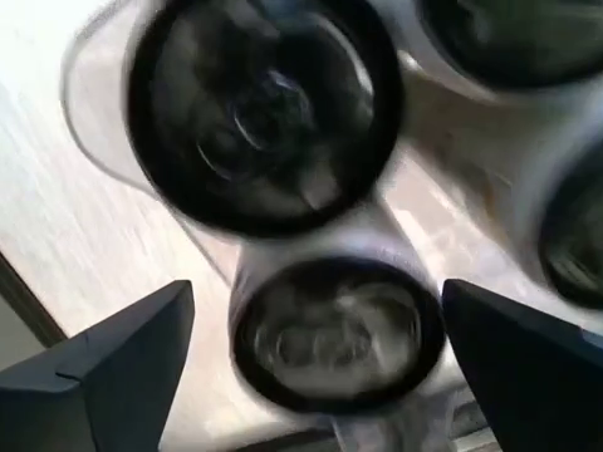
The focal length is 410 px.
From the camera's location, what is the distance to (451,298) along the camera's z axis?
103mm

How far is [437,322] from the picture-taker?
11.4 centimetres

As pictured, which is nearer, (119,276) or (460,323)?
(460,323)

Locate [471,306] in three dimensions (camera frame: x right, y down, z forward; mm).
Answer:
(38, 18, 93)

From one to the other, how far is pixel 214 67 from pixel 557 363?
8.3 centimetres

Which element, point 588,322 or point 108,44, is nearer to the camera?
point 108,44

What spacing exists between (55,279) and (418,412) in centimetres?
30.0

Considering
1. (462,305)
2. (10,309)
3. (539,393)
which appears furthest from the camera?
(10,309)

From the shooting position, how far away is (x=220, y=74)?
8.3cm

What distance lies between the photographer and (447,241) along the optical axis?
285mm

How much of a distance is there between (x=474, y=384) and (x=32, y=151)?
266mm

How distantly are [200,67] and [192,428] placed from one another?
35.4 cm

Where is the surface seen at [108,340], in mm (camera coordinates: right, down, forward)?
(-33, 20, 69)

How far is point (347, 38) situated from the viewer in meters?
0.080

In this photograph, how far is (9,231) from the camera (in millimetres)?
264

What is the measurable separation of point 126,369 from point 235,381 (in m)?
0.284

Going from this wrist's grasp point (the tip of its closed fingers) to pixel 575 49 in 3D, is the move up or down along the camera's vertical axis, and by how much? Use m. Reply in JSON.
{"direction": "up", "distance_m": 0.054}

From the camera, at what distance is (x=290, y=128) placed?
86 mm

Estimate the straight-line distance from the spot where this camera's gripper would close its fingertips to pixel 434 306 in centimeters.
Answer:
3.0

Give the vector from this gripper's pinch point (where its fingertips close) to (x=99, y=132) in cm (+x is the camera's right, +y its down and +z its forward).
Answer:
(-12.8, -7.5, 13.1)

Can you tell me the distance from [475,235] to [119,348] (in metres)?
0.264

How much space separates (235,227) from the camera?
0.093m

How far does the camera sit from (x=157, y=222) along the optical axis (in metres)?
0.268

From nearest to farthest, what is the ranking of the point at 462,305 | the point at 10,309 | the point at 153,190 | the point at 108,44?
the point at 462,305 < the point at 108,44 < the point at 153,190 < the point at 10,309

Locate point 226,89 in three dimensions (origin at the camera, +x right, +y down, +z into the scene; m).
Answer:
(-0.015, -0.028, 0.084)

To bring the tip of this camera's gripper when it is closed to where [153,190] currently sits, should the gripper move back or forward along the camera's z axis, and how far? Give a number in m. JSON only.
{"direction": "forward", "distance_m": 0.149}

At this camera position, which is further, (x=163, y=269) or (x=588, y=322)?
(x=588, y=322)
